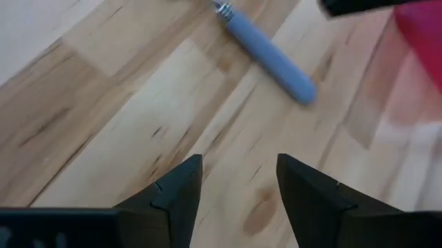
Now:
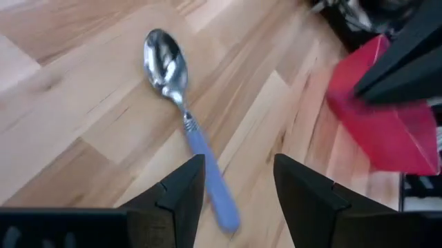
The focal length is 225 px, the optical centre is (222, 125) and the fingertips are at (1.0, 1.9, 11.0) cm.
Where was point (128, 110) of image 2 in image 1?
[122, 9]
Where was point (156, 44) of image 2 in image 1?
out of view
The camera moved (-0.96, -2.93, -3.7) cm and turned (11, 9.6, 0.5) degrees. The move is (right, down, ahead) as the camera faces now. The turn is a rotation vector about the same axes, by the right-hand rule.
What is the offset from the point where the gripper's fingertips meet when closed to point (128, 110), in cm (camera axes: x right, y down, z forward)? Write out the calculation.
In image 1: (122, 9)
Lens distortion: small
Without the rotation = (122, 9) rotated by (-11, -9.6, -0.5) degrees = (82, 53)
Shift in y = 53 - 110 = -57 px
Pixels from centre = 53 - 125 = -72 px
Depth = (focal length * move down - pixels from centre * move ahead) / shift = (225 * (-2.93) - (-72) * (-3.7)) / (-57) = (-659.25 - 266.4) / (-57) = -925.65 / (-57) = 16.2 cm
Right of the camera = (x - centre x) * depth / focal length = (128 - 222) * 16.2 / 225 = -6.8 cm
Down from the camera = (y - centre y) * depth / focal length = (110 - 125) * 16.2 / 225 = -1.1 cm
Offset = (right, down, depth) - fingertips = (-6.8, -1.1, 16.2) - (1.0, 1.9, 11.0) = (-7.8, -3.0, 5.2) cm
Would the fingertips close on that exact spot? no
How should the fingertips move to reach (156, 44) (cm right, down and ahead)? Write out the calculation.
In image 1: out of view, so can't triangulate
Depth ≈ 16.8 cm
Right of the camera ≈ -5.0 cm
Down from the camera ≈ -6.2 cm
Offset = (right, down, depth) - fingertips = (-5.0, -6.2, 16.8) - (1.0, 1.9, 11.0) = (-6.0, -8.1, 5.8) cm
Would the fingertips close on that exact spot? no
